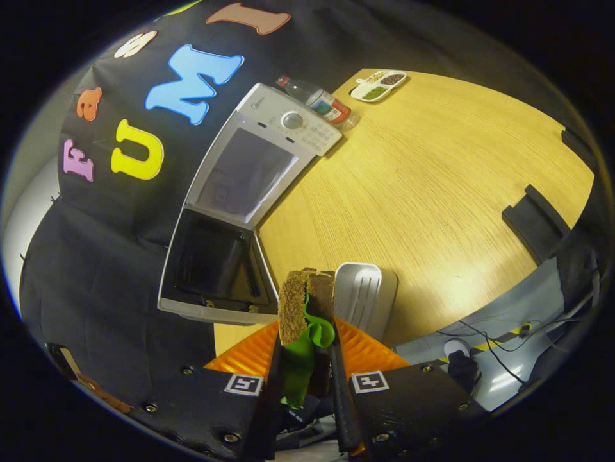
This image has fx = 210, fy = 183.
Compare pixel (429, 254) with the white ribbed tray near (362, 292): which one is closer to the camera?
Pixel (429, 254).
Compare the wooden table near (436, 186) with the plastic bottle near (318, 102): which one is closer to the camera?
The wooden table.
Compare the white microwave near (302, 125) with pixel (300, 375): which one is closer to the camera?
Pixel (300, 375).
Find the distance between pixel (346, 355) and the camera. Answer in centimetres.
8.6 centimetres.
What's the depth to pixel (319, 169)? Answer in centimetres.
46.3 centimetres.
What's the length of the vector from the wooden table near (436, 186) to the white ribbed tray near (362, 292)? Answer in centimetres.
19.5 centimetres.
